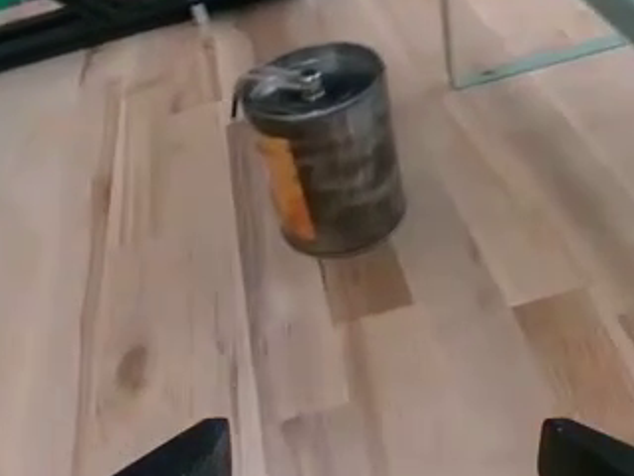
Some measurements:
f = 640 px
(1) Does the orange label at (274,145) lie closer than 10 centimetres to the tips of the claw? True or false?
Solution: False
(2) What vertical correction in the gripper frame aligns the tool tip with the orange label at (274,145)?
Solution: 3.1 centimetres up
